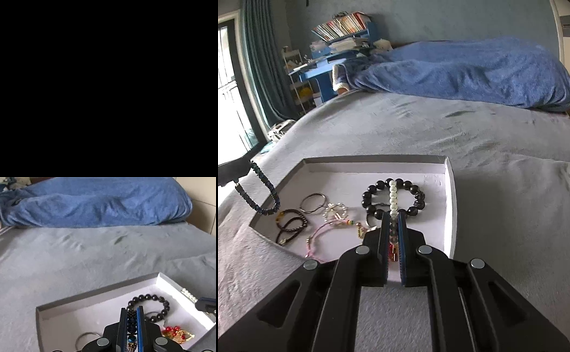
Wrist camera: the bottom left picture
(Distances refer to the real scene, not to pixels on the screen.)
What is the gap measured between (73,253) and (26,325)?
12.12 inches

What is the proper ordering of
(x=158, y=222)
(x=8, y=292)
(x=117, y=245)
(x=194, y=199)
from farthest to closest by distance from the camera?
(x=194, y=199) → (x=158, y=222) → (x=117, y=245) → (x=8, y=292)

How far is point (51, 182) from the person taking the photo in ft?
3.248

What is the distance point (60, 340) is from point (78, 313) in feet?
0.230

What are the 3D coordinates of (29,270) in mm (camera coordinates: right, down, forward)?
(-246, 16, 425)

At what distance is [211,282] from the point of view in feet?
1.235

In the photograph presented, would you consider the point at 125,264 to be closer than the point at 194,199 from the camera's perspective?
Yes

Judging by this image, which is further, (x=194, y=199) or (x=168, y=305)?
(x=194, y=199)

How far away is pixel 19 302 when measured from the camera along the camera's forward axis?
1.008 ft

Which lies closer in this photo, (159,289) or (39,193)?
(159,289)

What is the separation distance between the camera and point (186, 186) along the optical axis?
5.009 feet

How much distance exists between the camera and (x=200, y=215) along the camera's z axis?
1.416 metres

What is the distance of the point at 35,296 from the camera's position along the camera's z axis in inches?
12.97

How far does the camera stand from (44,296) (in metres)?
0.335

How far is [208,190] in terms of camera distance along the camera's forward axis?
4.042 feet

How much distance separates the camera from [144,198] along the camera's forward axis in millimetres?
919

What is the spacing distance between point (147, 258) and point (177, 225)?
0.603 metres

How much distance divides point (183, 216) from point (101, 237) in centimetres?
63.3

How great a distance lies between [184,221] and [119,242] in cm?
70.4

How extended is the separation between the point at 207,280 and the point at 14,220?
3.217ft

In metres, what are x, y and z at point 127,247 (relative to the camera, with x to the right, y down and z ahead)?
(0.074, -0.065, 0.571)

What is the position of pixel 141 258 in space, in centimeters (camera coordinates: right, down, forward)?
(11.0, -2.2, 50.3)

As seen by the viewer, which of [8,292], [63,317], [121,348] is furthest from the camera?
[8,292]
